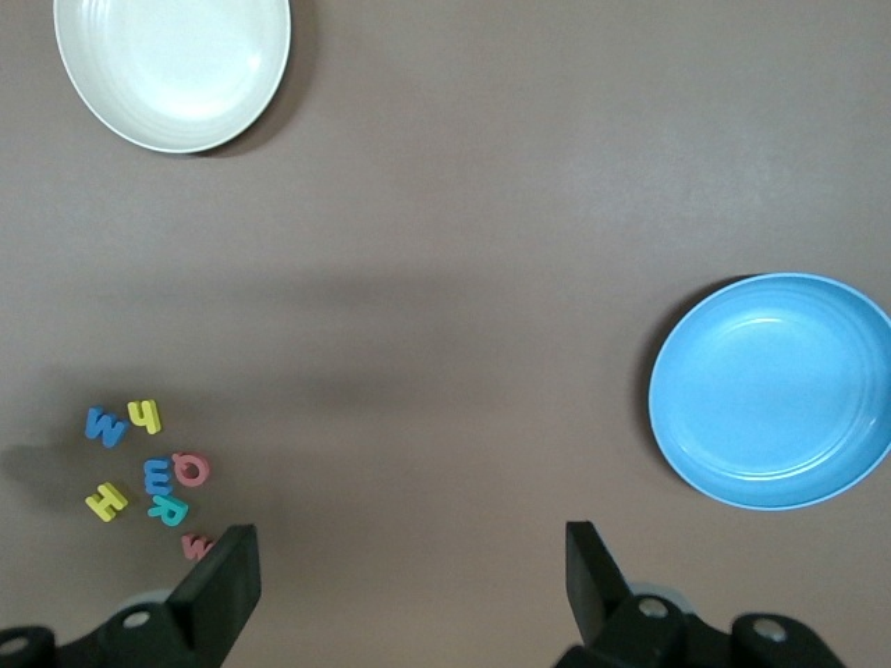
* **end effector approach distance the blue plate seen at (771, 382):** 27.7 cm
* **the blue plate lateral position vs fingertips:** 28.1 cm to the right
